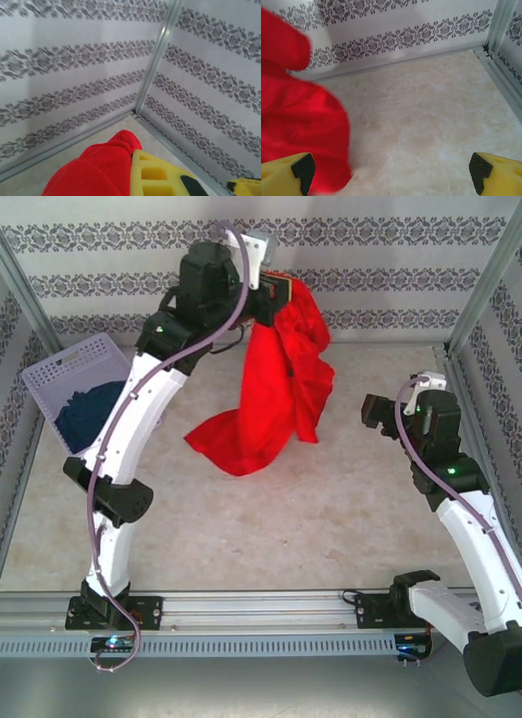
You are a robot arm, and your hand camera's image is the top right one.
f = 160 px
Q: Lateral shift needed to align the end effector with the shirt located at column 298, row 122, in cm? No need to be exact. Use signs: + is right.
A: -13
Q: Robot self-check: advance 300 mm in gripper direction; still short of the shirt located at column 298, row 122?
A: No.
